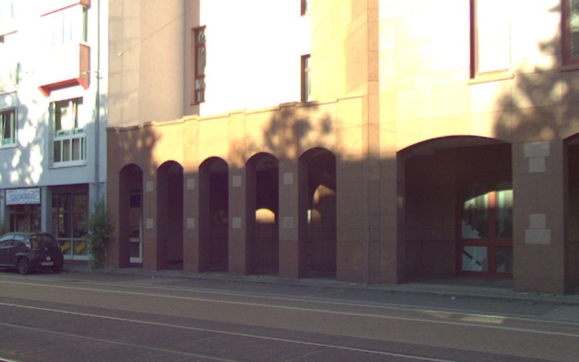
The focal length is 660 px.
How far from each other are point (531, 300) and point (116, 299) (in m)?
8.33

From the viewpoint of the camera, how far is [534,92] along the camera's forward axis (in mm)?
15990

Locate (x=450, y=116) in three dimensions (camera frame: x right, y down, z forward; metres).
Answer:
(3.74, -1.48, 16.89)

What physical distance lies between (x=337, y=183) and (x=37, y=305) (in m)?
12.8

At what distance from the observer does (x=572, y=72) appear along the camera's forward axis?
15.6 metres

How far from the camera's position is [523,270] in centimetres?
1587

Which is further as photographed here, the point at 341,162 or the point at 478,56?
the point at 341,162

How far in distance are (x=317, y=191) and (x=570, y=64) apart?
27.3 feet

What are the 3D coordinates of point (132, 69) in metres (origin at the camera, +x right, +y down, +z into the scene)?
(-5.86, -4.07, 24.38)

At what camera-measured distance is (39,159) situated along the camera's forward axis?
24948mm

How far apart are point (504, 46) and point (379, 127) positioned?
3.32 m

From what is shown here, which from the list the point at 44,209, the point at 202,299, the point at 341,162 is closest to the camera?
the point at 202,299

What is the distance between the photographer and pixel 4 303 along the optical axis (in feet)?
33.1

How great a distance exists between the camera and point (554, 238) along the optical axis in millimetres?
15619

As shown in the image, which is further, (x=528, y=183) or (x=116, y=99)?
(x=116, y=99)

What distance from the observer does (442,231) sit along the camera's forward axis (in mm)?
19952

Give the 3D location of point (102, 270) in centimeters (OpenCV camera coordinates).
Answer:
(-625, 290, 2147)

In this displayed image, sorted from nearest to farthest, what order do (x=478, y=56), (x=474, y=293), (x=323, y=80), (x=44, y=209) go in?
(x=474, y=293)
(x=478, y=56)
(x=323, y=80)
(x=44, y=209)

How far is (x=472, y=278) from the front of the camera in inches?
682

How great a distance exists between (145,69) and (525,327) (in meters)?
18.4

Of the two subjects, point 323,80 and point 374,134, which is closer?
point 374,134

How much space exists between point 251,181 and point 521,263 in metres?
7.67

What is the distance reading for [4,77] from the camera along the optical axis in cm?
2672
